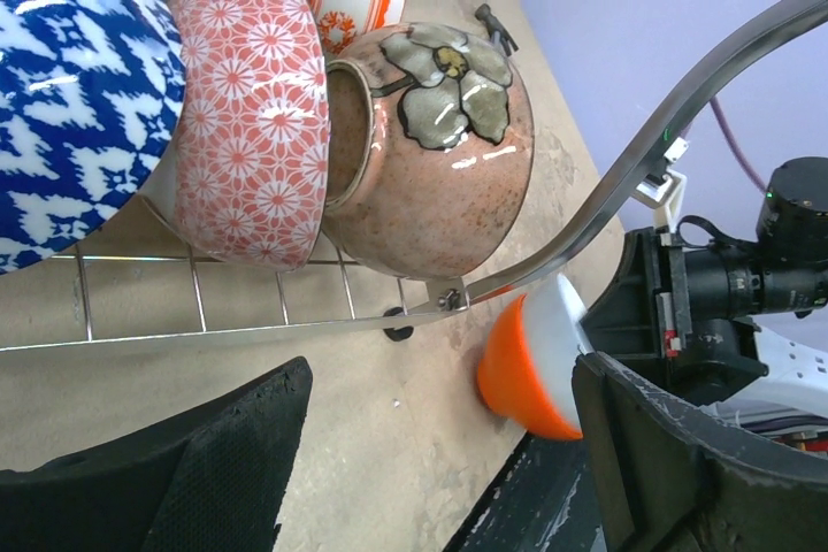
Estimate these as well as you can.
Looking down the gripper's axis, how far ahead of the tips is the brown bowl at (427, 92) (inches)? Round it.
4in

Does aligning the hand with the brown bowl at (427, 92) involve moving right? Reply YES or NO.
NO

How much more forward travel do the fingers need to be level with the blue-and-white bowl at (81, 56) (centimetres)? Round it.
4cm

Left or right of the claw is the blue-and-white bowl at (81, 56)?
left

